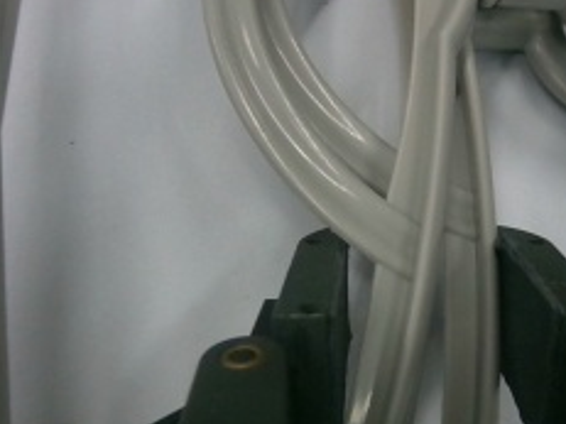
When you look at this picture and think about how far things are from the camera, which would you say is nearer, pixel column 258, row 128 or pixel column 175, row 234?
pixel column 258, row 128

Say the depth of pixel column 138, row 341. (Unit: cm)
approx. 12.4 cm

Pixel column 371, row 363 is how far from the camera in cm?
approx. 8.6 cm

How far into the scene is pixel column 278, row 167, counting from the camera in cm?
approx. 9.4 cm

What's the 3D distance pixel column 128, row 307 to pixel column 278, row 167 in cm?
approx. 5.5 cm

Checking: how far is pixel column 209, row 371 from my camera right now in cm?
approx. 6.6 cm

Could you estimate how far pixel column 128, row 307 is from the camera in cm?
approx. 12.6 cm

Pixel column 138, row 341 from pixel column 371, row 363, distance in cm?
approx. 5.9 cm

